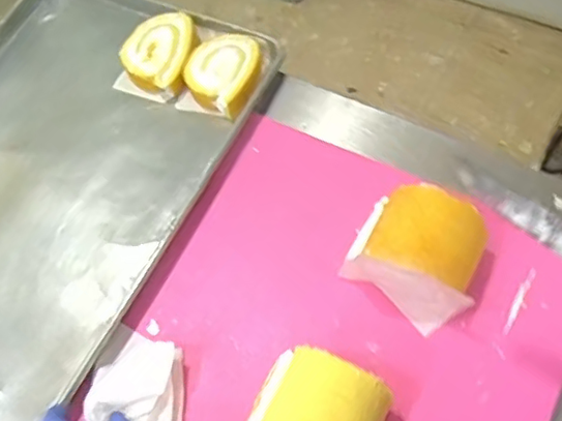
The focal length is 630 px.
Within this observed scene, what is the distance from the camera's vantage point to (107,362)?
66.2 centimetres

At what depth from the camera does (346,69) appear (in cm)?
166.9

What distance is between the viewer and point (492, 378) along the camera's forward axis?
61.5cm

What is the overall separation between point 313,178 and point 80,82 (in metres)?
0.347

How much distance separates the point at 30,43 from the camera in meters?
0.880

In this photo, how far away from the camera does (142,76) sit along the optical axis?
789 mm

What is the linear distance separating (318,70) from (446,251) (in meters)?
1.161

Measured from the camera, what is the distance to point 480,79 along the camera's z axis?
1.628 m

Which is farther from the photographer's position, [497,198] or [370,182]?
[370,182]

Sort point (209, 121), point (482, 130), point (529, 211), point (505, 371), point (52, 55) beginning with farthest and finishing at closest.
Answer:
point (482, 130)
point (52, 55)
point (209, 121)
point (505, 371)
point (529, 211)

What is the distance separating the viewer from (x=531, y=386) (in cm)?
60.4

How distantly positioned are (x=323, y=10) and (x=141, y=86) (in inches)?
42.45

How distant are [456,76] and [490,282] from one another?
108.6cm

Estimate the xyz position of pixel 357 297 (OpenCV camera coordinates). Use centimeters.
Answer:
(8.0, 9.1, 66.4)

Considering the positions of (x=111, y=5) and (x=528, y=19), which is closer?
(x=111, y=5)

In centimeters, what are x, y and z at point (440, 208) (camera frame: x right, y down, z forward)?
(15.5, -0.2, 61.6)

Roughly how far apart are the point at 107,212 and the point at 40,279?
0.351 ft

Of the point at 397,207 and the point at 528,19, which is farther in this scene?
the point at 528,19

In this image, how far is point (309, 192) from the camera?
72.8 cm

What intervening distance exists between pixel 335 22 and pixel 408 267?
1.268m

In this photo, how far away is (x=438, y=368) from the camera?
2.061ft

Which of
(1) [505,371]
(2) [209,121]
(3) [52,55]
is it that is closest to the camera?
(1) [505,371]

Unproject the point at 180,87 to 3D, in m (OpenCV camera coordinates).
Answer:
(-0.128, -0.156, 0.800)
